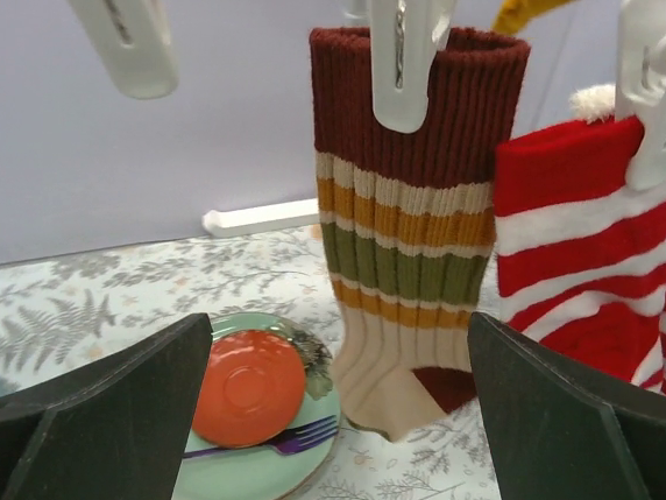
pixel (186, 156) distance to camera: 0.549 m
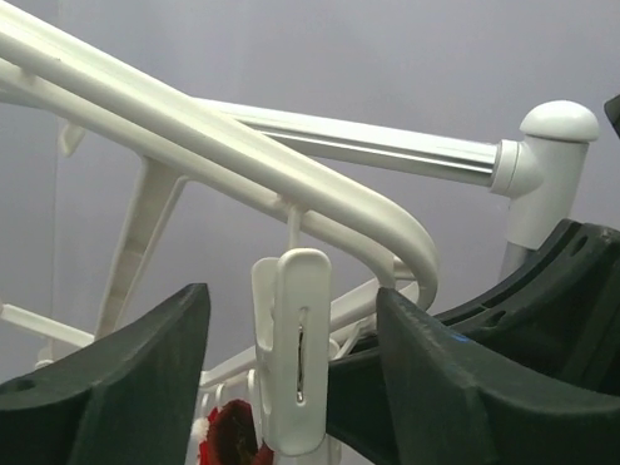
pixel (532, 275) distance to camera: 0.173 m
